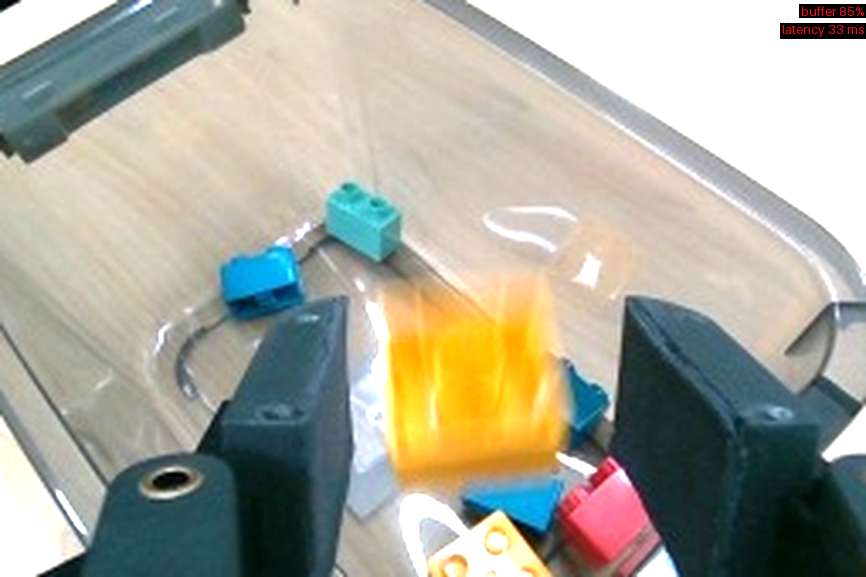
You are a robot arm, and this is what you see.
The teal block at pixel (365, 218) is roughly 3.4 cm across.
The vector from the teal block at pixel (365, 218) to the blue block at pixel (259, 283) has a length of 5.2 cm.
